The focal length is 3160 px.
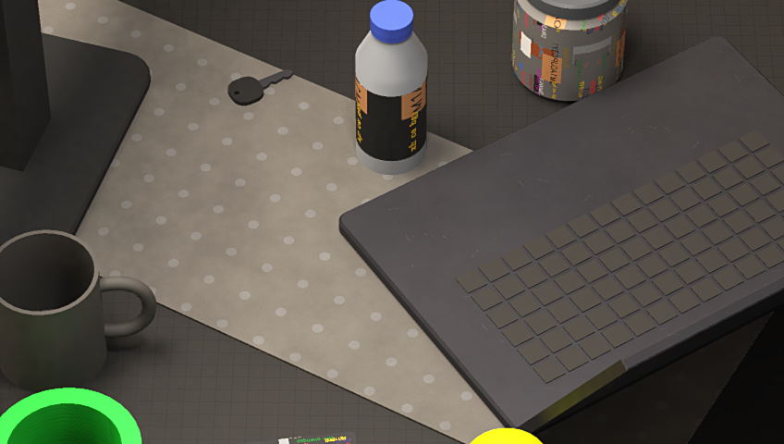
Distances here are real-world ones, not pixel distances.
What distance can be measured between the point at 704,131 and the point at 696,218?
86mm

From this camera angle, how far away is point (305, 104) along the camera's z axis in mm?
2332

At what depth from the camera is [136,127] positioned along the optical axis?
91.19 inches

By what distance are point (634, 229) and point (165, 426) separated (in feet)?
1.197

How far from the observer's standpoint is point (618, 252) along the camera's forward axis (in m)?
2.219

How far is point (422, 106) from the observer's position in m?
2.251

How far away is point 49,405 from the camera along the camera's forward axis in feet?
6.843

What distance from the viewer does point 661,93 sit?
232.4 cm

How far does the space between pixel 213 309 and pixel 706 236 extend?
1.154 feet

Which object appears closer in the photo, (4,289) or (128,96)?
(4,289)

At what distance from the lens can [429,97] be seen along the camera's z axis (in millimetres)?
2340

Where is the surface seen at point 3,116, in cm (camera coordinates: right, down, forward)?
(-27.5, -7.5, 223.4)

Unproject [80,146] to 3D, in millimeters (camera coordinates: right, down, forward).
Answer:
(-226, -55, 2289)

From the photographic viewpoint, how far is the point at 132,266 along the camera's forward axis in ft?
7.305

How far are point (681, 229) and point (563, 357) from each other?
146 millimetres
